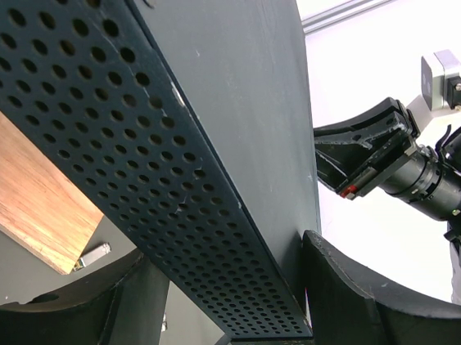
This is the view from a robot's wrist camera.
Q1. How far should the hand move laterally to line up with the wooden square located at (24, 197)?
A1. left 225 millimeters

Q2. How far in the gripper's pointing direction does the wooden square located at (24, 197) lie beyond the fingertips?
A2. around 133 millimeters

